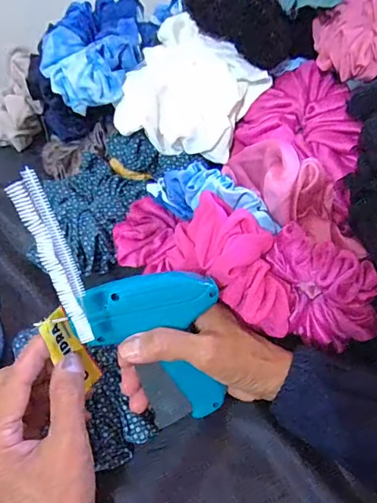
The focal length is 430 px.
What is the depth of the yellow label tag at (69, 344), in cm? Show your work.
Edges: (45, 318), (90, 392)
Physical size ~ 5.9 cm
Size in pixels = sqrt((90 - 45)**2 + (392 - 318)**2) = 87 px
Depth = focal length * physical size / size in pixels = 430 * 5.9 / 87 = 29.2 cm
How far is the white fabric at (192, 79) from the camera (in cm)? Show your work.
Edges: (226, 42), (160, 153)
Physical size ~ 12.1 cm
Size in pixels = sqrt((226 - 160)**2 + (153 - 42)**2) = 129 px
Depth = focal length * physical size / size in pixels = 430 * 12.1 / 129 = 40.3 cm
